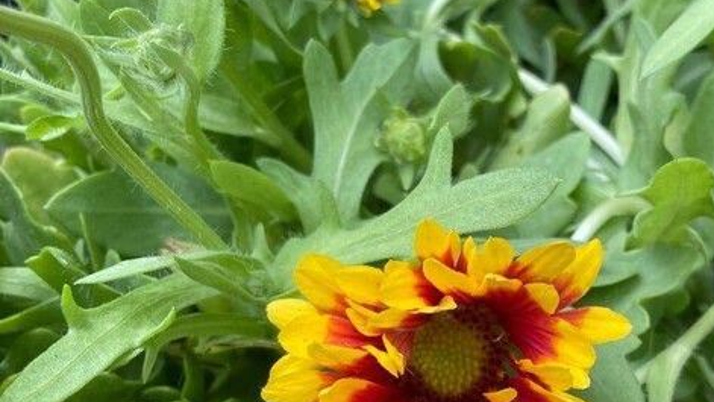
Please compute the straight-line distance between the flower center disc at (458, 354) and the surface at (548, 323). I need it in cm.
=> 2.4 cm
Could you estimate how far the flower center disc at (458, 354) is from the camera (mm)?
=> 381 mm
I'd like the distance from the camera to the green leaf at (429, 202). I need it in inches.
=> 14.8 in
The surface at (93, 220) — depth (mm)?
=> 412 mm
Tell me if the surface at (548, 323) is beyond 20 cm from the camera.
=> yep
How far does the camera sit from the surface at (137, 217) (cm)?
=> 41.5 cm
